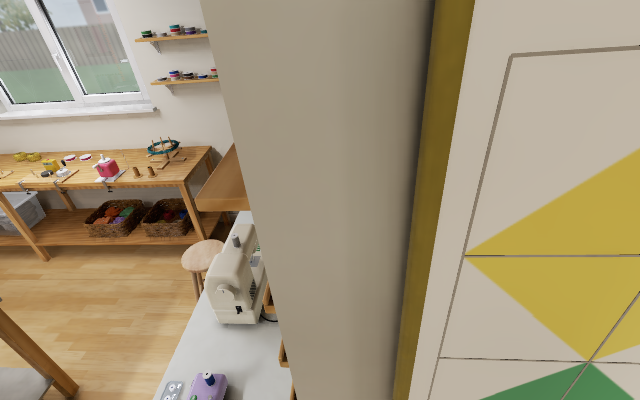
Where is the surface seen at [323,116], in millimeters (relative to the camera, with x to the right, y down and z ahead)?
(2, -47, 181)

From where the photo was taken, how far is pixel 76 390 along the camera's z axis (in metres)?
2.009

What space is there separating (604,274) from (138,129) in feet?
10.626

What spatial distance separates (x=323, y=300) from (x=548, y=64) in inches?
8.60

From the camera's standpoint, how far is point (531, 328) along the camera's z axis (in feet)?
0.784

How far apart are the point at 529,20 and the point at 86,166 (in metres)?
3.287

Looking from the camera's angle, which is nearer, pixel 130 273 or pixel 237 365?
pixel 237 365

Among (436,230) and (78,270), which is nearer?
(436,230)

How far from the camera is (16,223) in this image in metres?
2.784

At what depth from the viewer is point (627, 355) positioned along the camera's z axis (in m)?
0.249

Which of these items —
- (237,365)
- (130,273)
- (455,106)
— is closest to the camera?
(455,106)

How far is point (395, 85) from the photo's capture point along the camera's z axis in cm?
16.9

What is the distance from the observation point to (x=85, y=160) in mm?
2798

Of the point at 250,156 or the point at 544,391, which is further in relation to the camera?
the point at 544,391

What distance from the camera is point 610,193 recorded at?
17.0cm

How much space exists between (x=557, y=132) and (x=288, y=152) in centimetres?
13.9

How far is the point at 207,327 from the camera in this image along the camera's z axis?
132.7cm

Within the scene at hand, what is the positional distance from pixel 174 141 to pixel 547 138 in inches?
112.21

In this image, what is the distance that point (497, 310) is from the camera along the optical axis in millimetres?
230

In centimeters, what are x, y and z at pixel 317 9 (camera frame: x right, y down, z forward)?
(-0.1, -9.0, 15.2)

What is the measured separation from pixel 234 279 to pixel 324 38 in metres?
1.109

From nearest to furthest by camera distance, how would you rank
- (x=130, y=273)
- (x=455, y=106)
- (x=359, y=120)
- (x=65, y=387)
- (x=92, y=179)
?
(x=455, y=106), (x=359, y=120), (x=65, y=387), (x=92, y=179), (x=130, y=273)

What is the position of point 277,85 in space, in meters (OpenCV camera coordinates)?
(-0.023, -0.062, 0.173)
